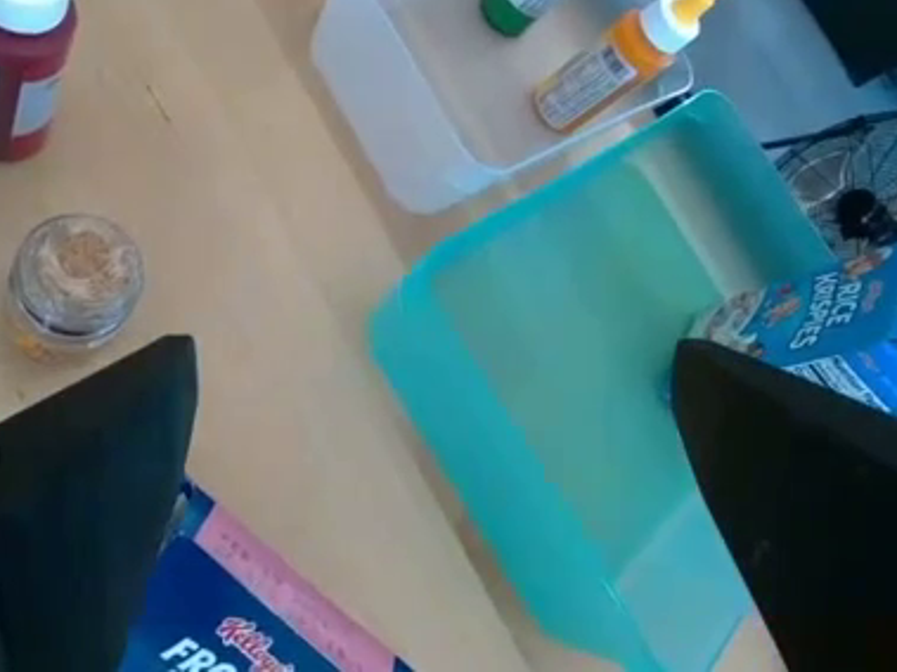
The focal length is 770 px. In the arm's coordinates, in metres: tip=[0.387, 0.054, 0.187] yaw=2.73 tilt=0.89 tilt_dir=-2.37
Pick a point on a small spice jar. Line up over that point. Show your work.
Small spice jar: at (79, 282)
Where the gripper would land: (158, 510)
Offset right in the image ≈ -0.043 m
Offset up in the image ≈ 0.059 m
Image right, in the arm's axes = (cos(yaw), sin(yaw)) = (cos(2.73), sin(2.73)) = (-0.916, 0.400)
Image up, in the arm's axes = (-sin(yaw), cos(yaw)) = (-0.400, -0.916)
Move = offset right · image right + offset up · image up = -0.043 · (-0.916, 0.400) + 0.059 · (-0.400, -0.916) = (0.016, -0.071) m
Goal = tip + move = (0.387, 0.054) + (0.016, -0.071) = (0.403, -0.017) m
Distance to move = √(0.016² + (-0.071)²) = 0.073 m
Lined up already (within 0.02 m)? 0.073 ≥ 0.02, so no
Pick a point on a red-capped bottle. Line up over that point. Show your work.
Red-capped bottle: at (15, 36)
Where the gripper would land: (158, 510)
Offset right in the image ≈ -0.075 m
Offset up in the image ≈ 0.124 m
Image right, in the arm's axes = (cos(yaw), sin(yaw)) = (cos(2.73), sin(2.73)) = (-0.916, 0.400)
Image up, in the arm's axes = (-sin(yaw), cos(yaw)) = (-0.400, -0.916)
Move = offset right · image right + offset up · image up = -0.075 · (-0.916, 0.400) + 0.124 · (-0.400, -0.916) = (0.019, -0.144) m
Goal = tip + move = (0.387, 0.054) + (0.019, -0.144) = (0.406, -0.090) m
Distance to move = √(0.019² + (-0.144)²) = 0.145 m
Lined up already (within 0.02 m)? 0.145 ≥ 0.02, so no
